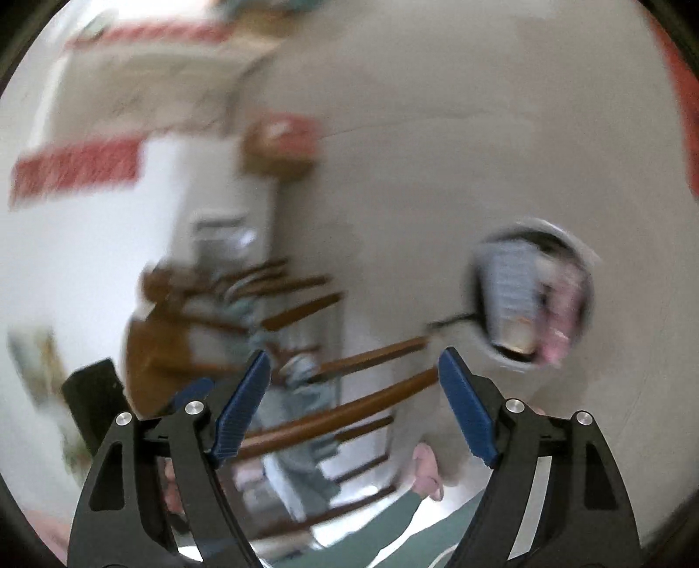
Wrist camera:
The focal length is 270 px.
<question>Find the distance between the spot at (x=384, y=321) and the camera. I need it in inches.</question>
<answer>37.9 inches</answer>
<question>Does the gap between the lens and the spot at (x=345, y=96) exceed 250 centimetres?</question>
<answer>no</answer>
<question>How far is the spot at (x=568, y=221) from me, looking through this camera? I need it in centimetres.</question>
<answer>46.8 centimetres</answer>
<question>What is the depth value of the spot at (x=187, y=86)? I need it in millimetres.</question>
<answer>2066 millimetres</answer>
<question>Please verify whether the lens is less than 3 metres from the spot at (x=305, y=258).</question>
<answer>yes</answer>
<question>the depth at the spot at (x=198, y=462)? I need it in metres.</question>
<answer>0.051 metres</answer>
